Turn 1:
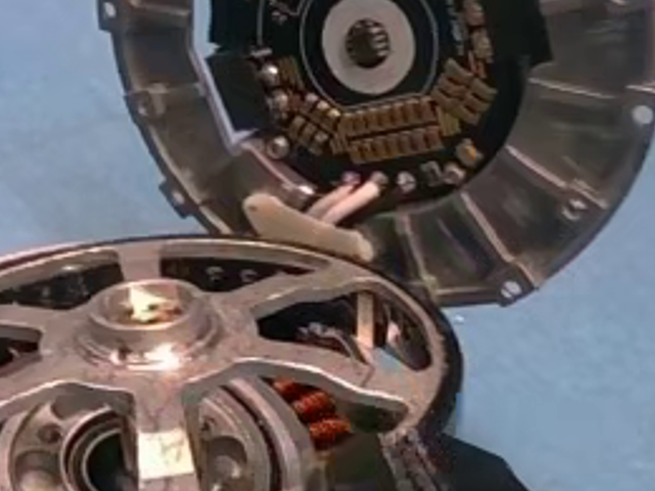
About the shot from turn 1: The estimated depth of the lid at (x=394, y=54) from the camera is 16.7 cm.
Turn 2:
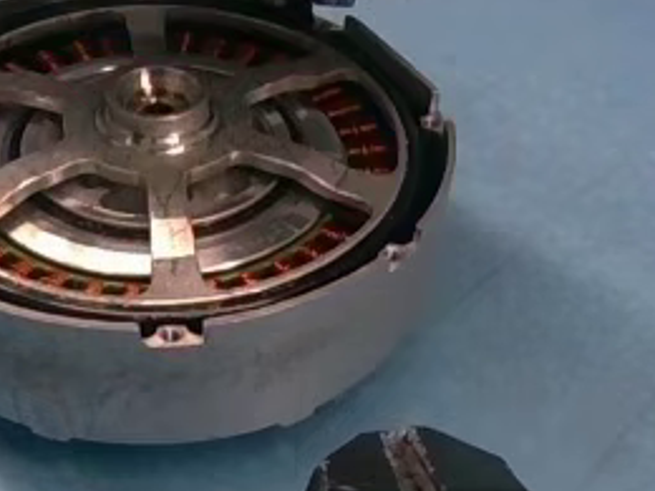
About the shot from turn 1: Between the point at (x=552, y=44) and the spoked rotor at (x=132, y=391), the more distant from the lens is the point at (x=552, y=44).
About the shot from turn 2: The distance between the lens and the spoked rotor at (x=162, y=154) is 15.7 cm.
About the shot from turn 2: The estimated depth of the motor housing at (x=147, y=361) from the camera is 13.1 cm.
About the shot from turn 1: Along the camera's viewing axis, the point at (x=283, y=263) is 17.6 cm out.
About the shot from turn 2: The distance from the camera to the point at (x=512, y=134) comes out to 23.1 cm.
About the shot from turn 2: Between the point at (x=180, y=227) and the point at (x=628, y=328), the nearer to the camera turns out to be the point at (x=180, y=227).
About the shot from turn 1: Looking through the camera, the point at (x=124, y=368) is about 13.2 cm away.
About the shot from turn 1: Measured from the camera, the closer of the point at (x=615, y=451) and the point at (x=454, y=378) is the point at (x=454, y=378).
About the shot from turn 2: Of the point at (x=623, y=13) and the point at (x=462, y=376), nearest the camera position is the point at (x=462, y=376).
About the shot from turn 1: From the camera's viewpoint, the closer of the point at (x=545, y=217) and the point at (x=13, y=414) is the point at (x=13, y=414).
